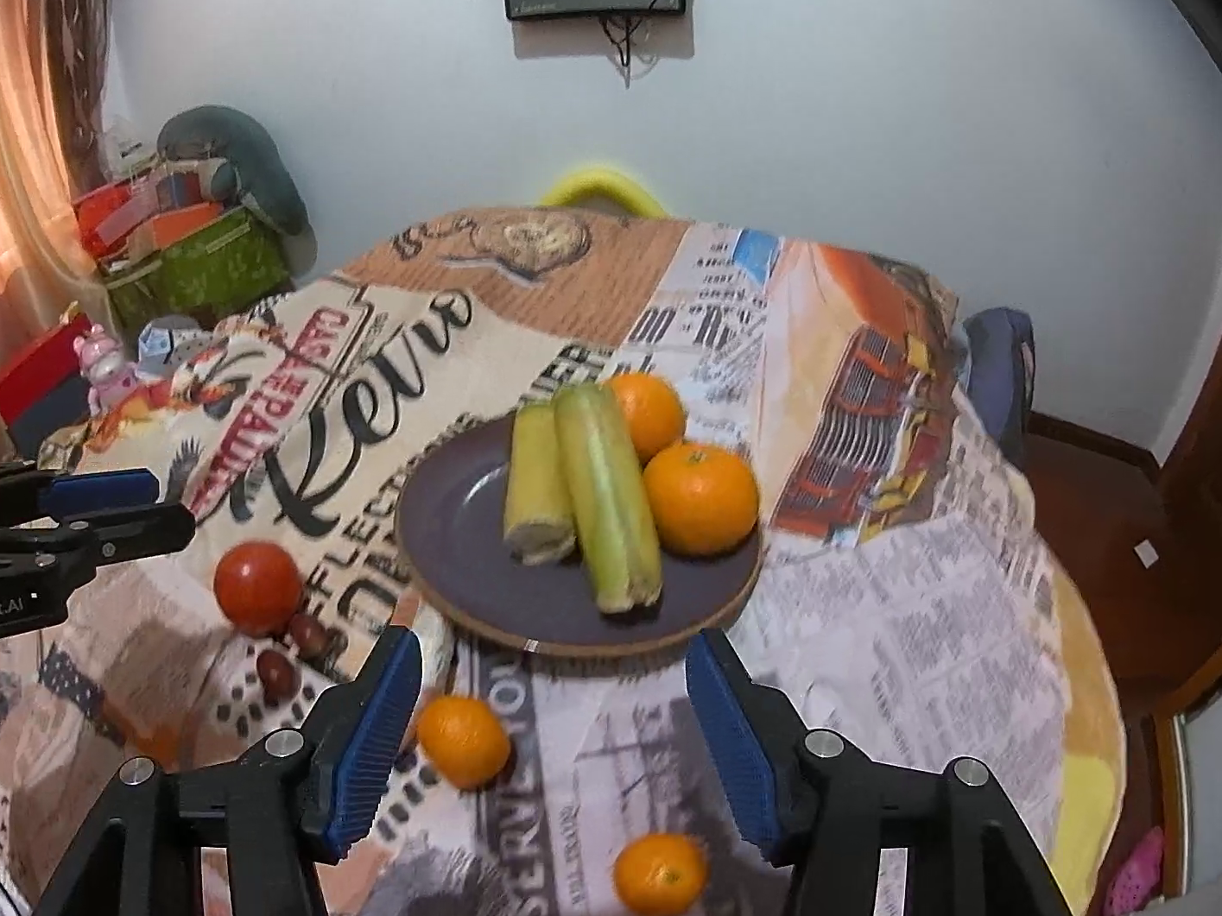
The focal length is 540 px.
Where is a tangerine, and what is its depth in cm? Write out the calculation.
Position in the image: (702, 488)
Opposite edges: (689, 443), (719, 552)
Apparent size = √((719 − 689)² + (552 − 443)²) = 113 px
True size ≈ 5.7 cm
Depth = focal length × true size / apparent size = 540 × 5.7 / 113 = 27.2 cm
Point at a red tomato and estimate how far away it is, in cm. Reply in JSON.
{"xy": [256, 582], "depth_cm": 23.5}
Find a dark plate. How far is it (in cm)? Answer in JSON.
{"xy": [447, 527], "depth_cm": 27.7}
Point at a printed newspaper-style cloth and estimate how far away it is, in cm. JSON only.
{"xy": [937, 640], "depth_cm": 21.5}
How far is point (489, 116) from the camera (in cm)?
104.0
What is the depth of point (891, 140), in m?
0.81
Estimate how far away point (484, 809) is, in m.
0.18
